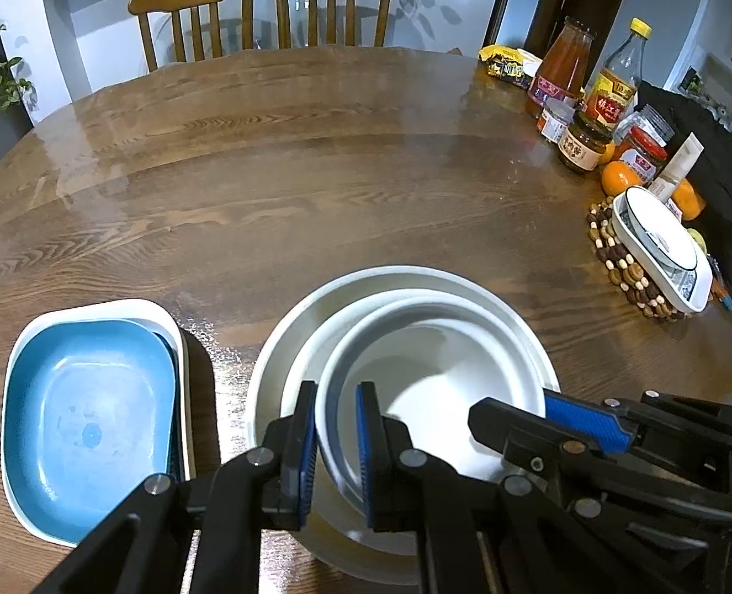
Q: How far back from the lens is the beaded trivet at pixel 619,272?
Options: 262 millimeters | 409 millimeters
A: 262 millimeters
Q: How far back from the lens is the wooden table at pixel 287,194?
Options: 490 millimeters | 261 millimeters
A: 261 millimeters
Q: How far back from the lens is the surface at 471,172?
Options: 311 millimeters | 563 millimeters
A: 311 millimeters
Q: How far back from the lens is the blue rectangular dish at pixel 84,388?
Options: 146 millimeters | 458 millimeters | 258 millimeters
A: 146 millimeters
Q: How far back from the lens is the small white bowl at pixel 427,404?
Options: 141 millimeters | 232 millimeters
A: 141 millimeters
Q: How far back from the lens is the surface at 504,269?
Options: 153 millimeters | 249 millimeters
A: 249 millimeters
